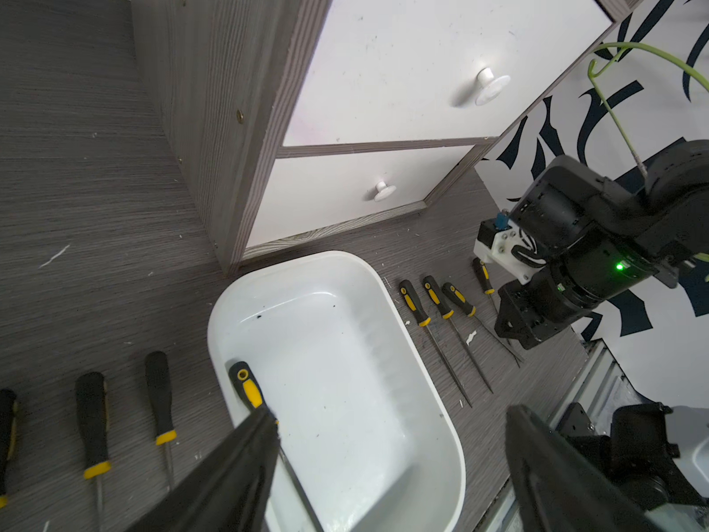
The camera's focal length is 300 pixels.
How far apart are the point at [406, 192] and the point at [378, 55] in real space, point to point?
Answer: About 24.3 cm, straight-line.
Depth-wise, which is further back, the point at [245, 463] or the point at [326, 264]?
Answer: The point at [326, 264] is farther.
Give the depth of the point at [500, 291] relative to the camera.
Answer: Around 31.0 cm.
